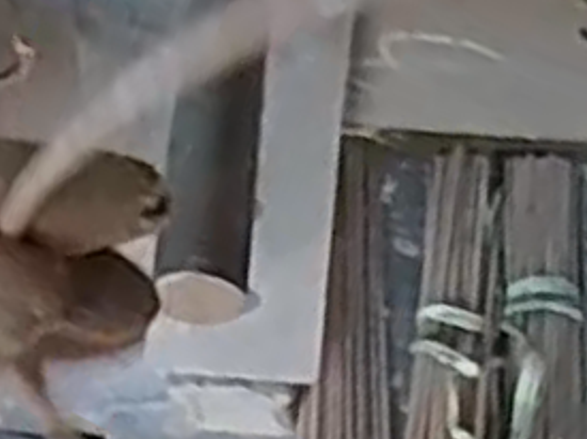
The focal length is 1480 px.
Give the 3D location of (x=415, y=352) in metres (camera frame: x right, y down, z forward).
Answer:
(0.087, 0.095, 1.075)

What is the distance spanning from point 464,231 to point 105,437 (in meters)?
0.322

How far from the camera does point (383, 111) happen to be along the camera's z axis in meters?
0.716

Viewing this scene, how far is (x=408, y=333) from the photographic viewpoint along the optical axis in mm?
1093

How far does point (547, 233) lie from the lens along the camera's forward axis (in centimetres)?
112.0

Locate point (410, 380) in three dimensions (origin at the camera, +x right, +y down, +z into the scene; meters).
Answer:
(0.083, 0.114, 1.070)

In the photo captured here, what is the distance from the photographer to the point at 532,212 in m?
1.134

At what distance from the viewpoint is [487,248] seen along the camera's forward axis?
3.689 ft

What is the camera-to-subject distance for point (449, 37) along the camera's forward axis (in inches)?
26.12

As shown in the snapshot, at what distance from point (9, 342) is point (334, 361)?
2.604 feet

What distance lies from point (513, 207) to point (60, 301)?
0.873 m

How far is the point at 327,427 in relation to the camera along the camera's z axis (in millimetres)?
1043

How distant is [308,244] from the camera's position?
0.803m

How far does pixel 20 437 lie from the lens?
118.3 centimetres

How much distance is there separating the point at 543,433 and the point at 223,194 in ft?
1.758

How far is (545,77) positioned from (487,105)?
33 mm

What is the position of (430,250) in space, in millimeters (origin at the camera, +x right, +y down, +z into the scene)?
(103, 23, 1127)
